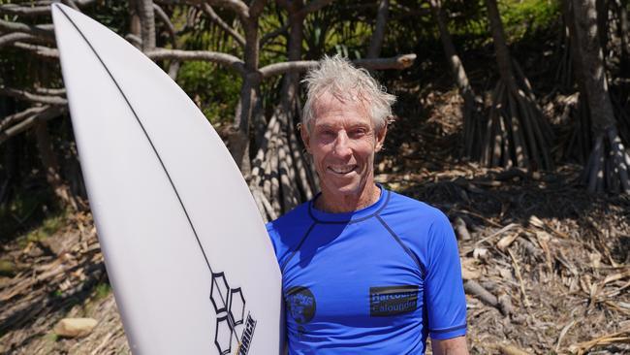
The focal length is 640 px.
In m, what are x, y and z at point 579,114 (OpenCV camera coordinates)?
(2.20, -0.52, 5.32)

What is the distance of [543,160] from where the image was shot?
552 centimetres

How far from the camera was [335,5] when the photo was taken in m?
6.43

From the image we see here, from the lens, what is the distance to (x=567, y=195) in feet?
15.1

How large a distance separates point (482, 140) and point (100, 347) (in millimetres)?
3695

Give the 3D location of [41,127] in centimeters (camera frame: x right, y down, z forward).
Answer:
(-244, -44, 571)

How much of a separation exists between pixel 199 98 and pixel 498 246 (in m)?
4.16

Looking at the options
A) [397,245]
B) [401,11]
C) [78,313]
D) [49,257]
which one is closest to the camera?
[397,245]

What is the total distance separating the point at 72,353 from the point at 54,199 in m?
2.54

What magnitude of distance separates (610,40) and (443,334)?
19.0 feet

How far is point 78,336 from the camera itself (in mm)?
3977

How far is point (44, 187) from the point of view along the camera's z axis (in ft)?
21.9

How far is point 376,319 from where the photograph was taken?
1.63 metres

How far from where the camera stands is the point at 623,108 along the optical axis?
225 inches

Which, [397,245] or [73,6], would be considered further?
[73,6]

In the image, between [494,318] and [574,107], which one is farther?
[574,107]

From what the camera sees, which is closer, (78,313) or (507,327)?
(507,327)

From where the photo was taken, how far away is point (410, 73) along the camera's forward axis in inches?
299

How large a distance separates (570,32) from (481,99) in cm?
100

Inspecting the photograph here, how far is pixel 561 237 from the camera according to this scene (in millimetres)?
4125

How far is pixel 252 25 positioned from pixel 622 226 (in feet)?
8.85

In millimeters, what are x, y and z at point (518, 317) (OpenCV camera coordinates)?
(1118, 771, 3525)

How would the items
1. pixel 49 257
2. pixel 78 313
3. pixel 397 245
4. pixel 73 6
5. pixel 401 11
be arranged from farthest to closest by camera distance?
pixel 401 11 → pixel 49 257 → pixel 78 313 → pixel 73 6 → pixel 397 245
